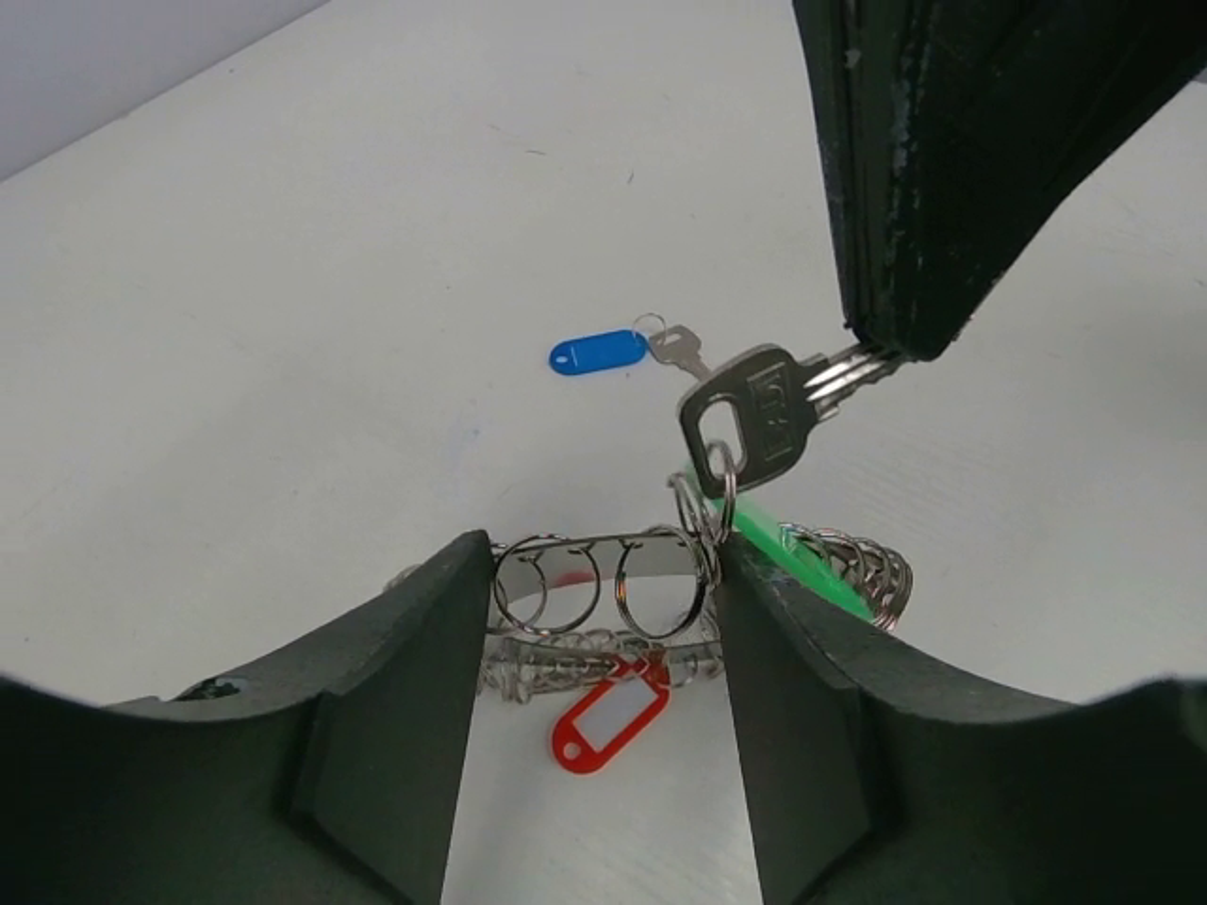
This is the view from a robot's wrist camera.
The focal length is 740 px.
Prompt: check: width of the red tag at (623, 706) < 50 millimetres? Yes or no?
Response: Yes.

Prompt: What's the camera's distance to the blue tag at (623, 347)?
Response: ~364 millimetres.

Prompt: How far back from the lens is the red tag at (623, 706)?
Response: ~265 millimetres.

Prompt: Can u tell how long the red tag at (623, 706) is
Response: ~49 millimetres.

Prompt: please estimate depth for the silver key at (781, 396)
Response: ~111 millimetres.

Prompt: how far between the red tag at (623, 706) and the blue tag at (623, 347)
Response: ~175 millimetres.

